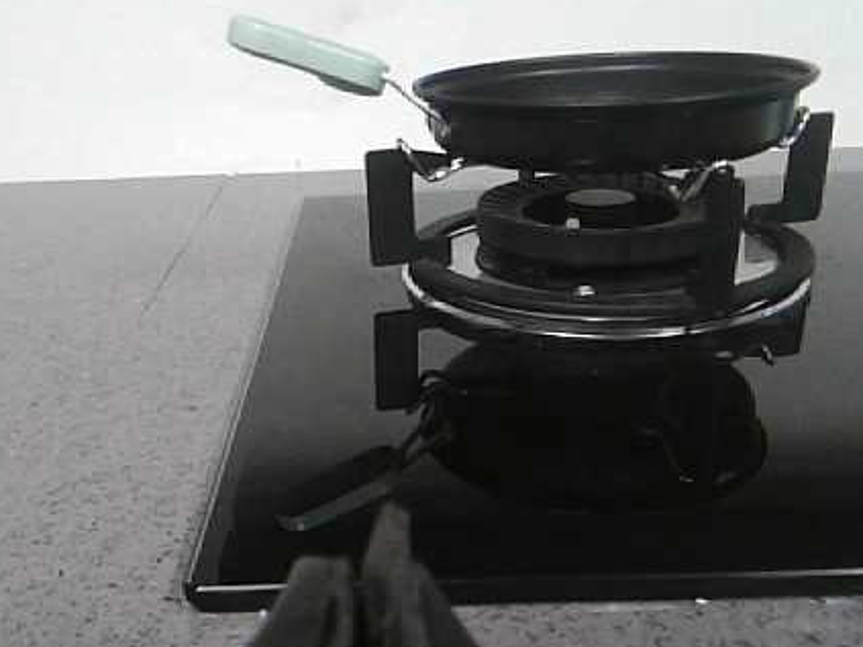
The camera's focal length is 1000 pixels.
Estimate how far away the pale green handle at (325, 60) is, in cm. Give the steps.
Physical size ≈ 6.1 cm
Opposite edges: (229, 29), (384, 80)
Size in the image = sqrt((384 - 229)^2 + (80 - 29)^2) = 163 px
Distance = focal length * physical size / size in the image = 1000 * 6.1 / 163 = 37.4 cm
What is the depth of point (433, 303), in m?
0.421
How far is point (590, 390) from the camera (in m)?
0.347
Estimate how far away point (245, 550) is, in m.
0.269
